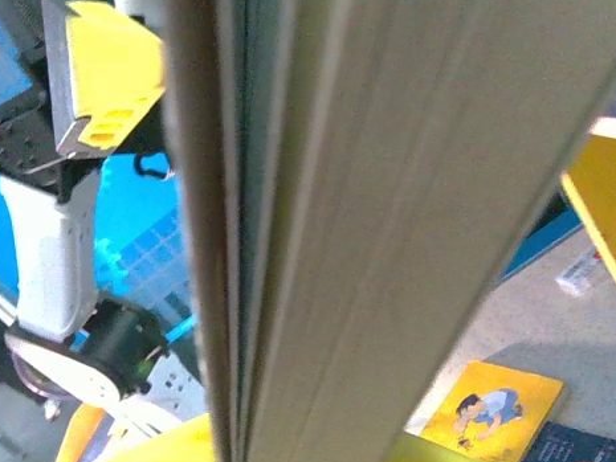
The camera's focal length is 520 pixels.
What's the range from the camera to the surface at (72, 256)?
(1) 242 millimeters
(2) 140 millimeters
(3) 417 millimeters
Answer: (3) 417 millimeters
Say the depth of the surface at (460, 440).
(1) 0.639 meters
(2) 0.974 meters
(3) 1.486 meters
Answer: (1) 0.639 meters
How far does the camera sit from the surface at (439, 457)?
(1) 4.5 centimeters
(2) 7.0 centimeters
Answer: (2) 7.0 centimeters
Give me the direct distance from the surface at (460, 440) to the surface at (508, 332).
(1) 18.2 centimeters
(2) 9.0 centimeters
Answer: (1) 18.2 centimeters
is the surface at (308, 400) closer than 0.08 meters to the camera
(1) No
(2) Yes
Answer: (2) Yes
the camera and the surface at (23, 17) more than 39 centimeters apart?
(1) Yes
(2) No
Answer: (2) No
